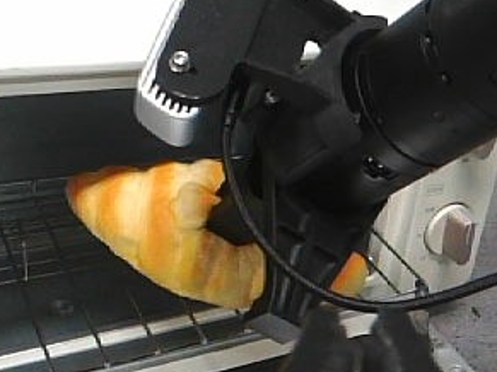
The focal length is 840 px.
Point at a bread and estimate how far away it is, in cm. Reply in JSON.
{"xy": [149, 212], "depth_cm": 41.1}
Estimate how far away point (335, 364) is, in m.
0.093
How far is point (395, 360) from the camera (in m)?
0.092
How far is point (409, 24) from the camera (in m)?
0.283
